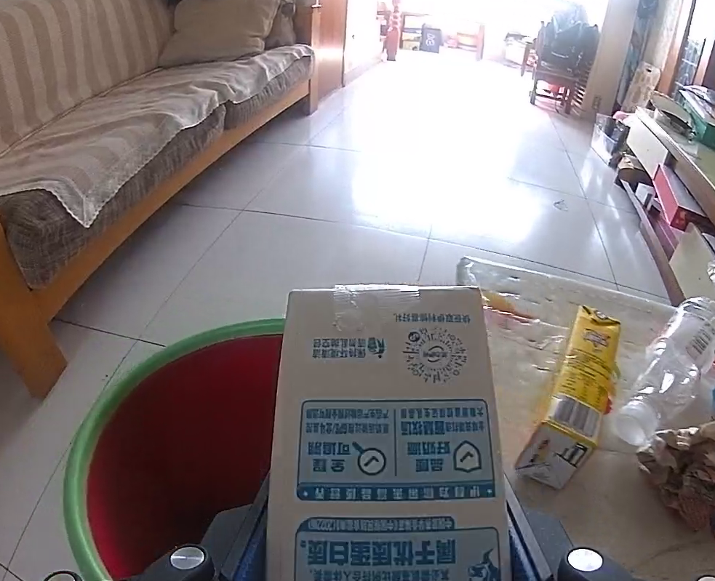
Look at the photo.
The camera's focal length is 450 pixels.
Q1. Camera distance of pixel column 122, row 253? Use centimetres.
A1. 120.1

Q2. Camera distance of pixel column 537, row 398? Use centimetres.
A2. 31.1

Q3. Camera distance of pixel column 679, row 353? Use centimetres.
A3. 28.9

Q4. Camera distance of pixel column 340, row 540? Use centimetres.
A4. 7.9

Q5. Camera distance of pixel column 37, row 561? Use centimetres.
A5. 52.0

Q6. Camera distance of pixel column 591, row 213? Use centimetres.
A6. 155.7

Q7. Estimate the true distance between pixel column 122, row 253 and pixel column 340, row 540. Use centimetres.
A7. 133.0

